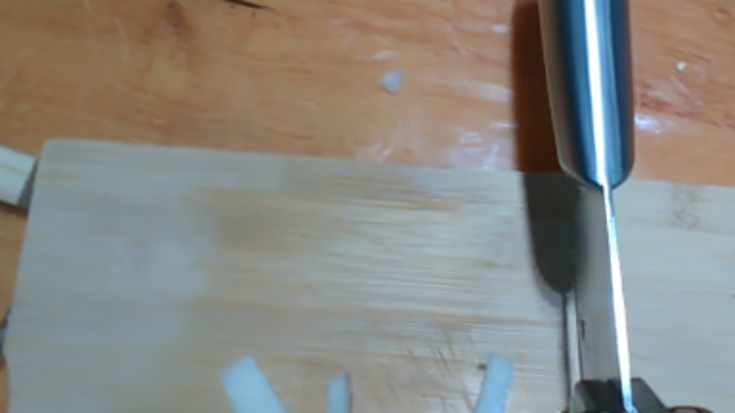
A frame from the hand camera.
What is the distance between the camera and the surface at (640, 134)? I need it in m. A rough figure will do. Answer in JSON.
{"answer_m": 0.33}

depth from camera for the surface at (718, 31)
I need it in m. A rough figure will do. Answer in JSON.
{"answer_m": 0.33}

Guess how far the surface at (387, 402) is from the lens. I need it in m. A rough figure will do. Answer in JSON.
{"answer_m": 0.30}

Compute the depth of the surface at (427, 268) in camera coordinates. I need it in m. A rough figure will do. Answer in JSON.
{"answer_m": 0.31}

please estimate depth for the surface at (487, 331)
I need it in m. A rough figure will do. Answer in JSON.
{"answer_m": 0.30}

